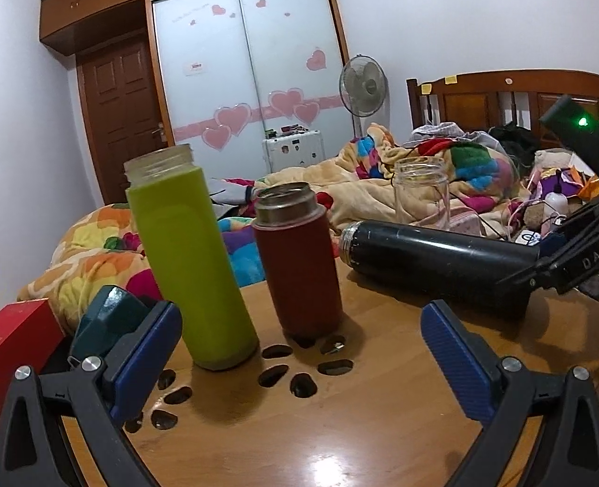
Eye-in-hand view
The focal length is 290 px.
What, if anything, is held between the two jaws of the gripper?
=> Nothing
How far apart are pixel (325, 391) and pixel (417, 296) in real space, point to point (centimeters)?
=> 13.7cm.
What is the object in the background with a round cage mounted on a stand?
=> An electric fan
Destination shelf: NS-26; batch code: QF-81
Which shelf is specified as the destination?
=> NS-26
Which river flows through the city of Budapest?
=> The Danube flows through Budapest.
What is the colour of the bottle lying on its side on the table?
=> Black
